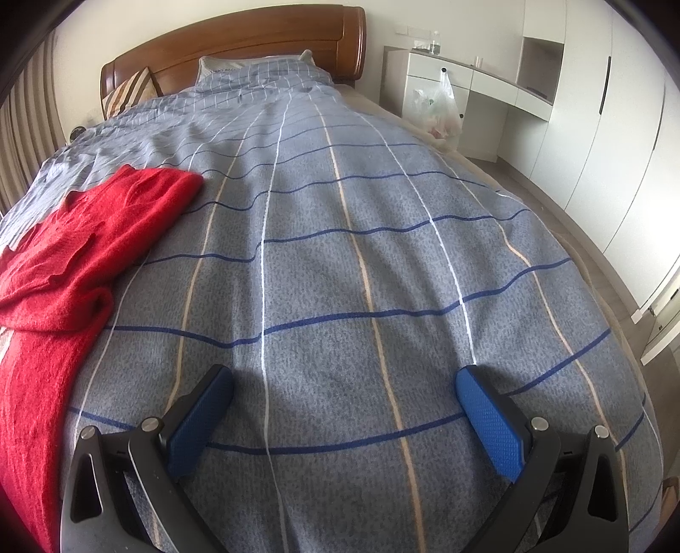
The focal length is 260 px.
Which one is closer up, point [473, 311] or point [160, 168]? point [473, 311]
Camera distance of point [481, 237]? about 5.2 in
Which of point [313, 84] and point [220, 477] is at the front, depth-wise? point [220, 477]
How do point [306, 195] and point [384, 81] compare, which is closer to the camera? point [306, 195]
